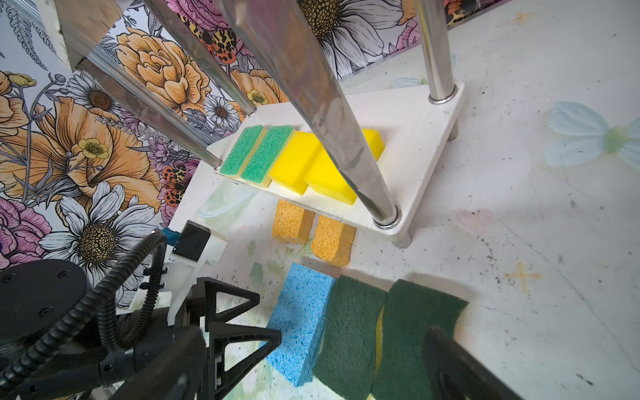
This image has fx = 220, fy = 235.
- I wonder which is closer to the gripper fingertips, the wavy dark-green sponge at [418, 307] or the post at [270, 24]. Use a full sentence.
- Relative to the fingertips, the closer of the wavy dark-green sponge at [418, 307] and the post at [270, 24] is the post.
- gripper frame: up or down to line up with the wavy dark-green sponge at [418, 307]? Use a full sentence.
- For pointing at the wavy dark-green sponge at [418, 307], the required vertical shift in the gripper's frame is down.
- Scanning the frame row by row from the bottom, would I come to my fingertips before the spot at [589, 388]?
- No.
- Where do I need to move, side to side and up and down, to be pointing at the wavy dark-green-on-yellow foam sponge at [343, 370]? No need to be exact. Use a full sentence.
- In the wrist camera view, aligning the jaws with the wavy dark-green-on-yellow foam sponge at [343, 370] takes a move of 1 inch to the right and 6 inches down.
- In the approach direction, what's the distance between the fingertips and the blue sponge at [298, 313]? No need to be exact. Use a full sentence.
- In the gripper's forward direction, the gap from the tips to the blue sponge at [298, 313] measures 6 inches.
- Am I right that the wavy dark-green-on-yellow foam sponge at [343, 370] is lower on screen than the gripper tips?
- Yes.
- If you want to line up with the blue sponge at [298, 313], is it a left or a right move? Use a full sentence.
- The lateral correction needed for the blue sponge at [298, 313] is to the left.
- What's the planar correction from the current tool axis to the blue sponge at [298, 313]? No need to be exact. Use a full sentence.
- In the gripper's frame, pointing the fingers straight at the blue sponge at [298, 313] calls for a shift of 1 inch left and 6 inches down.
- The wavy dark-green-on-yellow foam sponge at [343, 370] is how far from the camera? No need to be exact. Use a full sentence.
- The camera sees the wavy dark-green-on-yellow foam sponge at [343, 370] at a depth of 9 inches.
